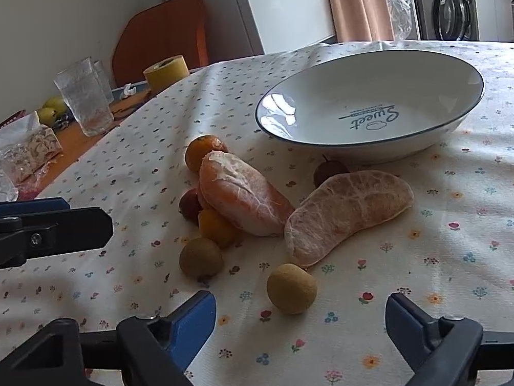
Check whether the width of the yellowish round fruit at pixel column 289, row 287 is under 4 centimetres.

yes

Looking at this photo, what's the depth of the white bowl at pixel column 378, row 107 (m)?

0.358 metres

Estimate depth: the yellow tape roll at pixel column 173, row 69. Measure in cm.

62.7 centimetres

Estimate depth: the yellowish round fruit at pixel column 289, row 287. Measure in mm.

194 millimetres

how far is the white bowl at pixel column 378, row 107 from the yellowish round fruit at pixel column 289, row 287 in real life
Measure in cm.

22.9 centimetres

